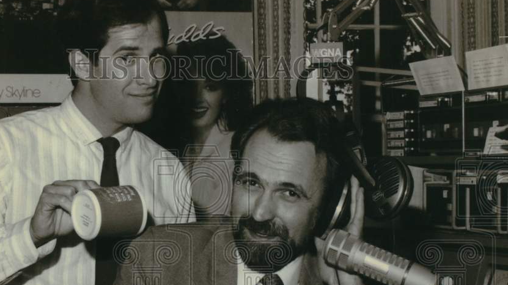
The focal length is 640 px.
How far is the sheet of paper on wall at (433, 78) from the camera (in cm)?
182.2
